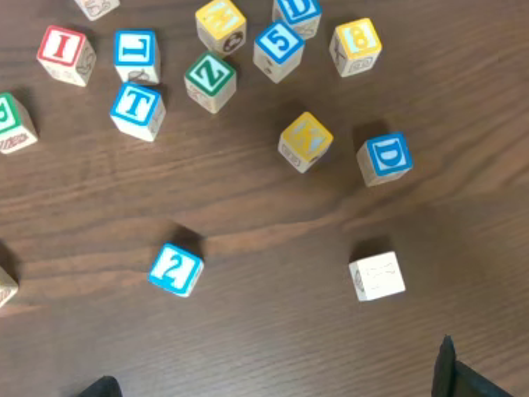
Input: What's the minimum gripper opening that fits around the yellow-faced cube at x=304, y=143 (metres)?
Output: Roughly 0.038m.
Input: Estimate the distance from the camera to the yellow block at x=221, y=17. [metres]
Output: Roughly 0.357m.
Input: What's the camera's distance to the yellow-faced cube at x=304, y=143 (metres)?
Output: Roughly 0.346m.
